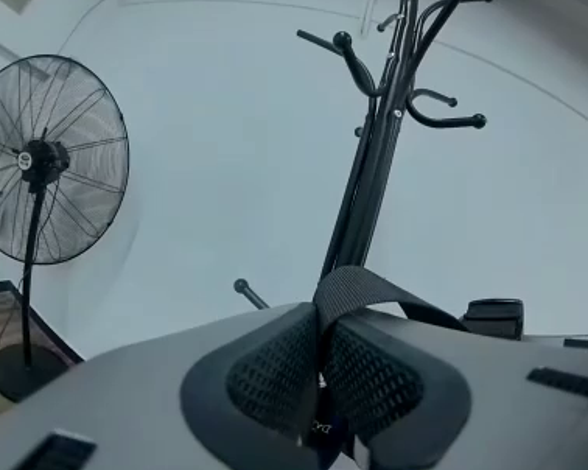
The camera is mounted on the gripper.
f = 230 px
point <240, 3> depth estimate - 93 cm
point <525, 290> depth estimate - 80 cm
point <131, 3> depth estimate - 101 cm
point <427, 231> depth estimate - 85 cm
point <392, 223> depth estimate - 86 cm
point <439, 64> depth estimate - 83 cm
